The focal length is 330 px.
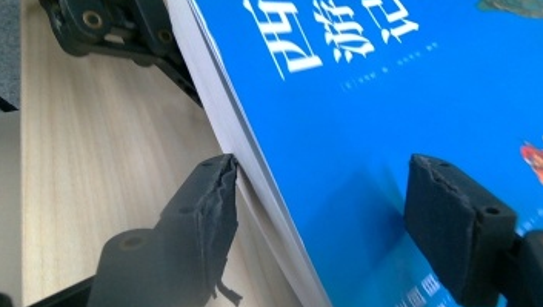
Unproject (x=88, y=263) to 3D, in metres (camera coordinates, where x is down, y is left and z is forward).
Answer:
(0.043, 0.071, 0.133)

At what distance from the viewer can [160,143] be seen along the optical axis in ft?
0.521

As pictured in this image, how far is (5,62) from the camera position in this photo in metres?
1.050

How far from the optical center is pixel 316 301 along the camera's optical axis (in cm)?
8.8

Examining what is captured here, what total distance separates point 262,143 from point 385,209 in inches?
1.54

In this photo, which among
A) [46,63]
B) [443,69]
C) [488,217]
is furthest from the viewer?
[46,63]

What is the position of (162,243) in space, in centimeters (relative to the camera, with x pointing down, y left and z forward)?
(1.7, 2.0, 6.3)

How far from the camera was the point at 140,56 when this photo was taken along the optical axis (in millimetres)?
117

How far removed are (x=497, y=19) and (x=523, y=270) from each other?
147 mm

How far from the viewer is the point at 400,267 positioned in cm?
8.6

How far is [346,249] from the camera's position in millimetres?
85

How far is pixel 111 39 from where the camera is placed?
11.1 centimetres

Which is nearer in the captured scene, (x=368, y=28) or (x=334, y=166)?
(x=334, y=166)

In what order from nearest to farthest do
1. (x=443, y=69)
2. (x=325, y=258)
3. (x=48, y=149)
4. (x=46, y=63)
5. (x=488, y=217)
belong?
1. (x=488, y=217)
2. (x=325, y=258)
3. (x=443, y=69)
4. (x=48, y=149)
5. (x=46, y=63)

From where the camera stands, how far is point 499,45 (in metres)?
0.147

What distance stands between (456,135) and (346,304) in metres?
0.070

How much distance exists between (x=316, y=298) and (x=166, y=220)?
46 mm

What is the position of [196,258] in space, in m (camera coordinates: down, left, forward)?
(0.022, 0.015, 0.069)

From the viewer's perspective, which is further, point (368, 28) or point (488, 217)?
point (368, 28)

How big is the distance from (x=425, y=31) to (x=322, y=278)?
0.110 meters

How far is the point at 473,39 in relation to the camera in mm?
144
